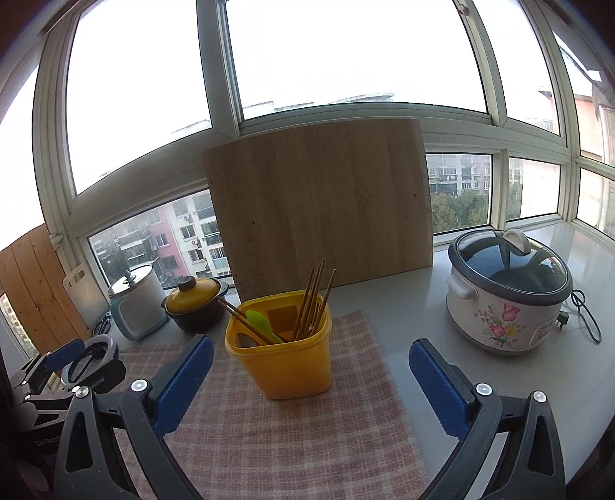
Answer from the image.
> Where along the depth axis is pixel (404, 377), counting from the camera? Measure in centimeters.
Close to 33.5 cm.
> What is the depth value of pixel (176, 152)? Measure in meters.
It's about 0.487 m away.
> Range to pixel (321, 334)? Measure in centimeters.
About 28.0 cm from the camera.
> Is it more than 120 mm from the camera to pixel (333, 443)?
Yes
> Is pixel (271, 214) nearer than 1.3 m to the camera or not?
Yes
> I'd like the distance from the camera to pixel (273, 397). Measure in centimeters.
It's roughly 34.0 cm from the lens.
